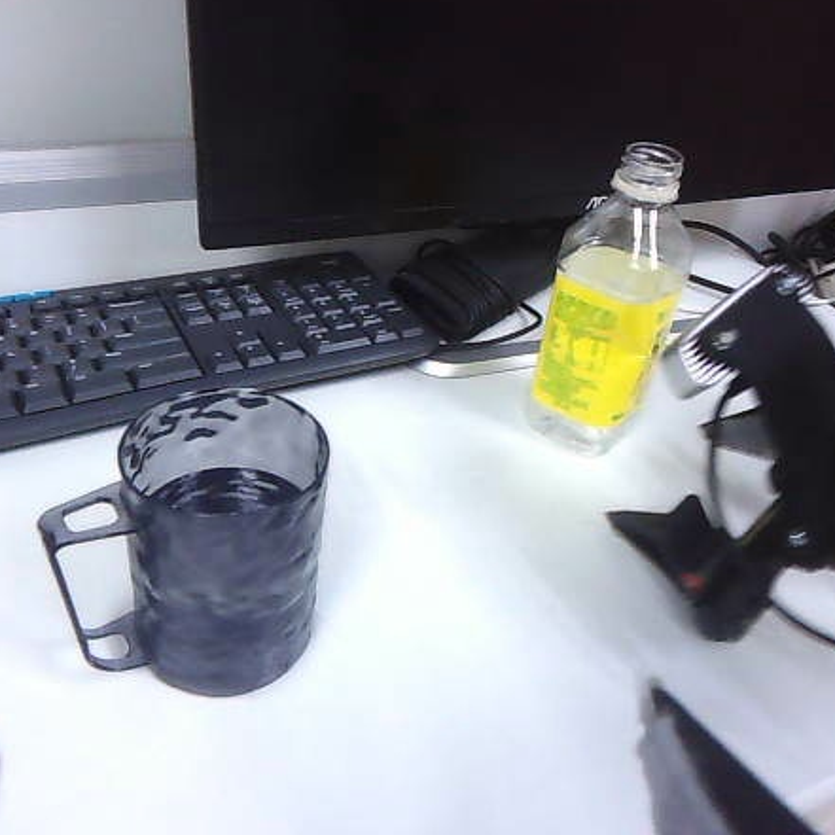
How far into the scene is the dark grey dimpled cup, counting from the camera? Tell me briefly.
About 28.9 cm.
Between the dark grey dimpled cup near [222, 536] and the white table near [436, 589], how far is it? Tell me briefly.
Close to 13.8 cm.
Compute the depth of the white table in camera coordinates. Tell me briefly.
About 39.5 cm.
